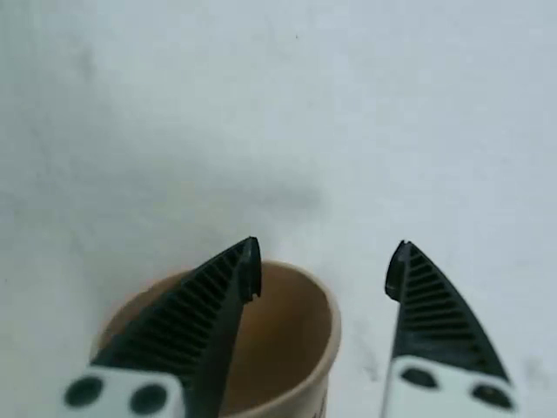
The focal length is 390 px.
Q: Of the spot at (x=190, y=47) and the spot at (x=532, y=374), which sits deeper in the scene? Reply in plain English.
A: Of the spot at (x=190, y=47) and the spot at (x=532, y=374), the one sitting further away is the spot at (x=532, y=374).
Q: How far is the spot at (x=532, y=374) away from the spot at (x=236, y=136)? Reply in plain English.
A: The actual distance between the spot at (x=532, y=374) and the spot at (x=236, y=136) is close to 6.8 inches.
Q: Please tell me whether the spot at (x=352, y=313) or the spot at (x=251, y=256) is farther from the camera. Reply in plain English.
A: From the camera's viewpoint, the farther of the spot at (x=352, y=313) and the spot at (x=251, y=256) is the spot at (x=352, y=313).
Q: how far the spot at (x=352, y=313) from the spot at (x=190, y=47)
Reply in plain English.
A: Between the spot at (x=352, y=313) and the spot at (x=190, y=47), the distance is 5.1 inches.
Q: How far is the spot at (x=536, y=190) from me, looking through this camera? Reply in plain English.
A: The camera is separated from the spot at (x=536, y=190) by 6.9 inches.
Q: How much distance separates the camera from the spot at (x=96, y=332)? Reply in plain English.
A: Relative to the camera, the spot at (x=96, y=332) sits at a depth of 6.3 inches.
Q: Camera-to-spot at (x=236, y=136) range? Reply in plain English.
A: The distance between the lens and the spot at (x=236, y=136) is 6.3 inches.
